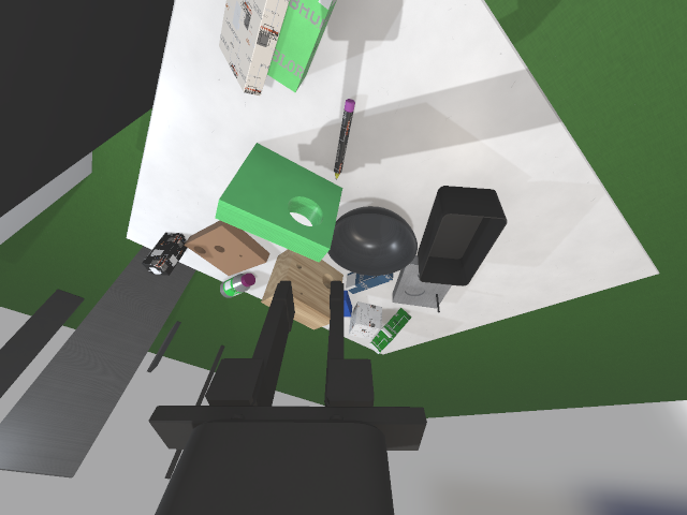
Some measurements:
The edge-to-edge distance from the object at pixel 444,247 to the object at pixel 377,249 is 1.6 cm.
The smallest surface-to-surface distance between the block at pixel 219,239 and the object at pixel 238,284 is 1.3 cm.
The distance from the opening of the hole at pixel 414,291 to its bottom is 0.4 cm.
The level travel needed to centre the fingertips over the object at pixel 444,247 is 24.3 cm.
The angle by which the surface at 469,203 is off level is 90°.
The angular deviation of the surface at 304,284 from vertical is 0°.
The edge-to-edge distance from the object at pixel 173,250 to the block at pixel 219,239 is 1.2 cm.
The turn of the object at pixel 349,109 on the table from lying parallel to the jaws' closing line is 80°.
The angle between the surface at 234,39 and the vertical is 40°.
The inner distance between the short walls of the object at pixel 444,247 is 15.5 cm.
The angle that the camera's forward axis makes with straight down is 51°.
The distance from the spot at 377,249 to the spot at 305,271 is 14.3 cm.
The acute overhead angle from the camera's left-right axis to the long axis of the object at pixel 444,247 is 90°.
